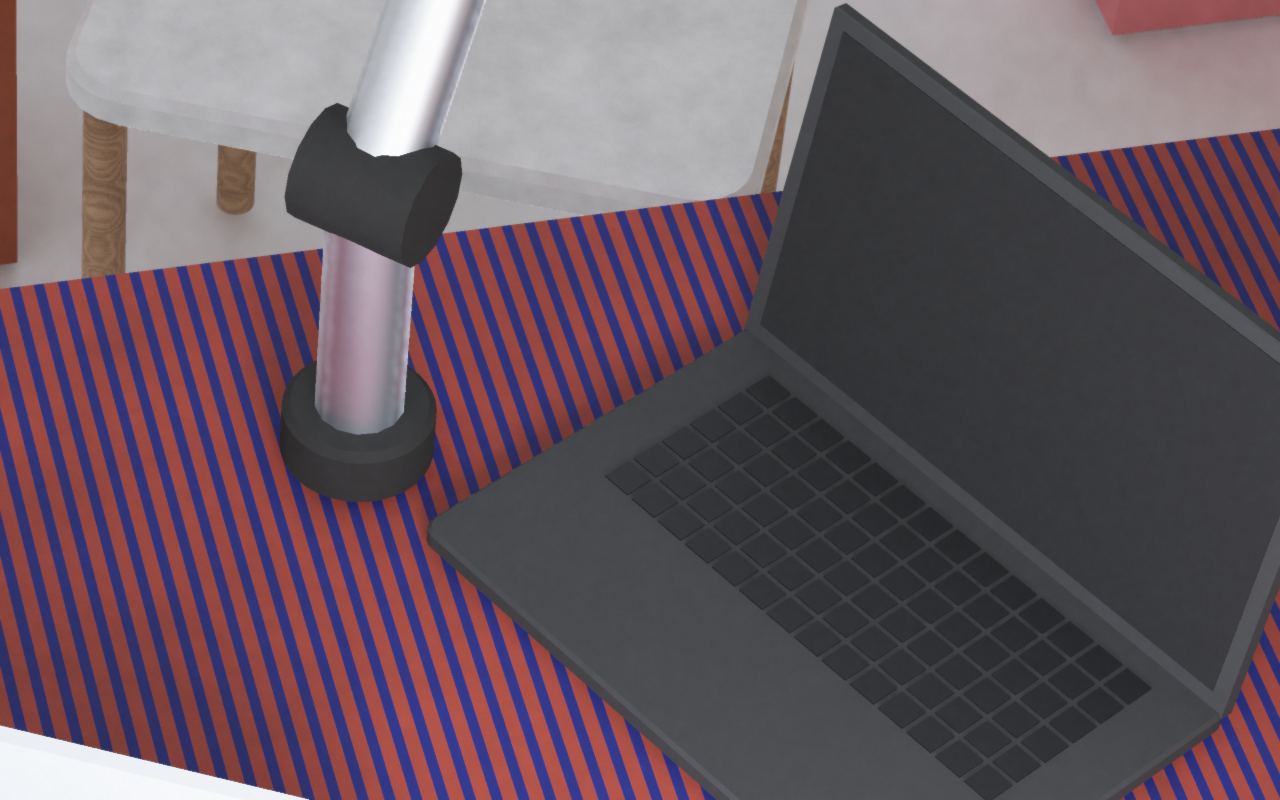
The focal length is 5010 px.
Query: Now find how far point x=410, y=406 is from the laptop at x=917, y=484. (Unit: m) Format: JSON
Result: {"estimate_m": 0.25}
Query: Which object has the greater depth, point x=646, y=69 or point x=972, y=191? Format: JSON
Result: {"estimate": "point x=646, y=69"}
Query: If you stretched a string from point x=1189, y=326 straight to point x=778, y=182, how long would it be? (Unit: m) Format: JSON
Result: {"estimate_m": 1.47}
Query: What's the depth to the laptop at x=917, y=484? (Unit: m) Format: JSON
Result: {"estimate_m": 2.45}
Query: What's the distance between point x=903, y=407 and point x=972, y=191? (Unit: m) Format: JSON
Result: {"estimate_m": 0.14}
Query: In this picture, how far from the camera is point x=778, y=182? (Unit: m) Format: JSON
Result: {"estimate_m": 3.75}
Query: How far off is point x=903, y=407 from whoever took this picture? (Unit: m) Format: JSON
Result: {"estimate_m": 2.45}
